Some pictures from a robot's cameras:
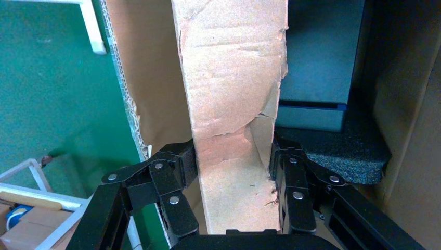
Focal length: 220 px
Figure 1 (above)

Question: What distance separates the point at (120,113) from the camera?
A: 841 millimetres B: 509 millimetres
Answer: A: 841 millimetres

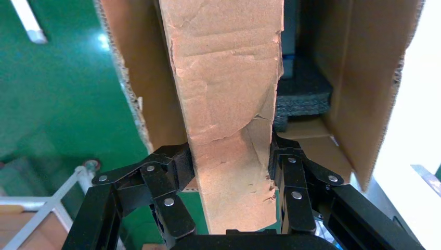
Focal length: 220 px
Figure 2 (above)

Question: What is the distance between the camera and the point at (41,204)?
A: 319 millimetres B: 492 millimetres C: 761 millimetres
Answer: C: 761 millimetres

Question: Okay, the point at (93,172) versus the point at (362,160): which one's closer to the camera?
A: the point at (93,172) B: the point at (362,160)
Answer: B: the point at (362,160)

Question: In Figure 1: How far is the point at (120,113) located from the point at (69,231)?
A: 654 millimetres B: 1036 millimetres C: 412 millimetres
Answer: C: 412 millimetres

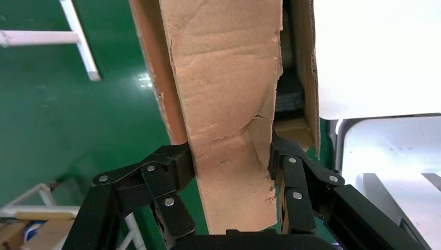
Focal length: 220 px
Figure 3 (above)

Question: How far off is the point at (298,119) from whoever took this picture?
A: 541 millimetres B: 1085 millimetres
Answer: A: 541 millimetres

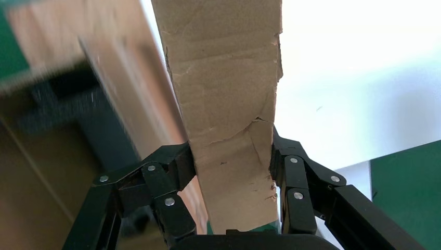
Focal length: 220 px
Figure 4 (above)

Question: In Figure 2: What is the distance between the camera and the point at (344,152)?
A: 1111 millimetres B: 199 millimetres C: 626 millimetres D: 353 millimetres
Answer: D: 353 millimetres

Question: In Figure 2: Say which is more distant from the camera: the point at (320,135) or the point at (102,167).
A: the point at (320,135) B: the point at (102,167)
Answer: B: the point at (102,167)

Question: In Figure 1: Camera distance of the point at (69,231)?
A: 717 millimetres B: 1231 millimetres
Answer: A: 717 millimetres

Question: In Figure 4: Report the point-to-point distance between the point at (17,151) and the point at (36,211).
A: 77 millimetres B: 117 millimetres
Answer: B: 117 millimetres

